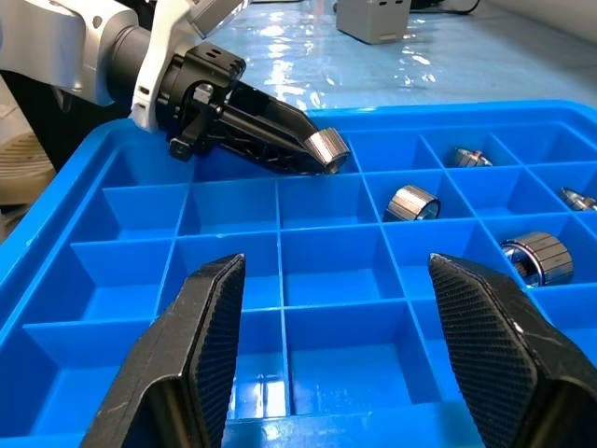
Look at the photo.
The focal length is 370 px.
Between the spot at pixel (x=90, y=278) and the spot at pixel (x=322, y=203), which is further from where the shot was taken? The spot at pixel (x=322, y=203)
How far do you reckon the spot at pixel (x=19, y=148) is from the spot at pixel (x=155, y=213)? 1053 mm
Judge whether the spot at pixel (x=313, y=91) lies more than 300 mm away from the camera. Yes
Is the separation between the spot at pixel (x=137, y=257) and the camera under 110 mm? No
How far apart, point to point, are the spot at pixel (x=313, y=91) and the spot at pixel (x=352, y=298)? 317 mm
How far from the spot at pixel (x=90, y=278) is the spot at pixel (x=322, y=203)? 141 mm
